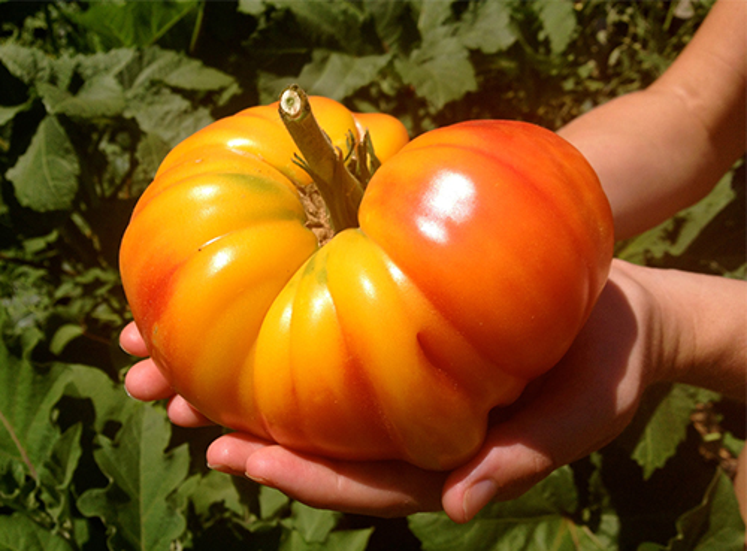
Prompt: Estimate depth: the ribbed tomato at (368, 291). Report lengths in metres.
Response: Roughly 0.302 metres

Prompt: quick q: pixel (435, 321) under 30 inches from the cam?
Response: Yes

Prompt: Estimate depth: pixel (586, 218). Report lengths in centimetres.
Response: Roughly 31.6 centimetres

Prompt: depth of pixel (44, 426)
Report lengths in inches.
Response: Roughly 16.6 inches

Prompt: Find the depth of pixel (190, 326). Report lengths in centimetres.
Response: Roughly 31.3 centimetres

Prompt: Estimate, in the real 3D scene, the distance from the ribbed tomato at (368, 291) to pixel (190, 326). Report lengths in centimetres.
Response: Roughly 6.3 centimetres

